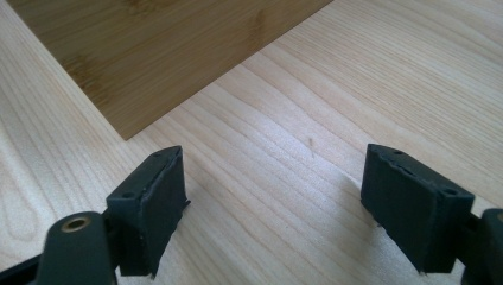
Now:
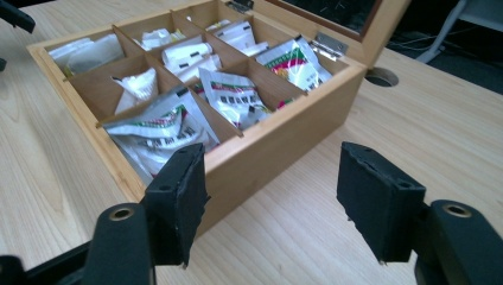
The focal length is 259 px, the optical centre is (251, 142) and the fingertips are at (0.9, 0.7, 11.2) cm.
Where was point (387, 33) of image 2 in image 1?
out of view
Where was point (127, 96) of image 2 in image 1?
out of view
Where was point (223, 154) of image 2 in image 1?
out of view
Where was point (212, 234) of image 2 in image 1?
[196, 101]
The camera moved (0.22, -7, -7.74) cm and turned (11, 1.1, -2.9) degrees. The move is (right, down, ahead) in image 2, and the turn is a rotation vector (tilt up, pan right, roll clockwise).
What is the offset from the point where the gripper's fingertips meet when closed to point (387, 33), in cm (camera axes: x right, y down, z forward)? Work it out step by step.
Same point in image 1: out of view, so can't triangulate
Depth ≈ 22.7 cm
Right of the camera ≈ 12.1 cm
Down from the camera ≈ -9.6 cm
From the fingertips = (right, down, depth) − fingertips = (12.1, -9.6, 22.7) − (0.9, 0.7, 11.2) = (11.2, -10.3, 11.5) cm
Would closing now pinch that exact spot? no
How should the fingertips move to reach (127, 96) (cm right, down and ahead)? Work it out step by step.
Same point in image 1: out of view, so can't triangulate
Depth ≈ 24.4 cm
Right of the camera = (x − centre x) × depth / focal length = (127 − 251) × 24.4 / 259 = -11.7 cm
Down from the camera = (y − centre y) × depth / focal length = (96 − 142) × 24.4 / 259 = -4.3 cm
From the fingertips = (right, down, depth) − fingertips = (-11.7, -4.3, 24.4) − (0.9, 0.7, 11.2) = (-12.6, -5.0, 13.2) cm
Would closing now pinch that exact spot? no
